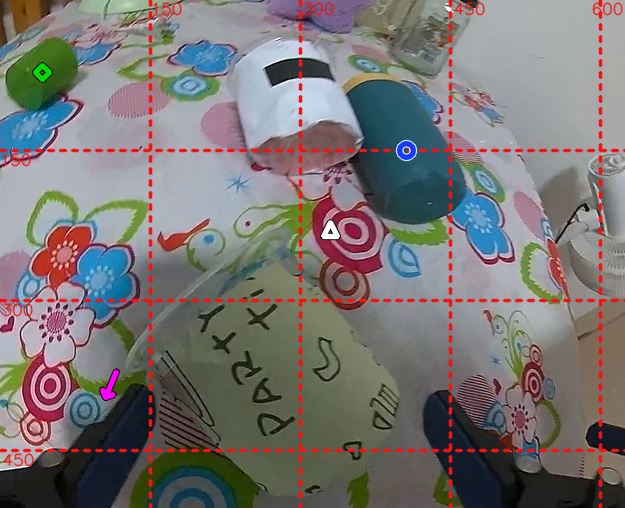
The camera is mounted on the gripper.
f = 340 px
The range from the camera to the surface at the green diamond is 17.4 cm.
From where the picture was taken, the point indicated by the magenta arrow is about 11.9 cm away.
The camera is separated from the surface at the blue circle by 19.4 cm.
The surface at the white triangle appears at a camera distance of 20.5 cm.
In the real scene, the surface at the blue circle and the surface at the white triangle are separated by 6.8 cm, point to point.
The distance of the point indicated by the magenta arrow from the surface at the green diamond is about 24.5 cm.
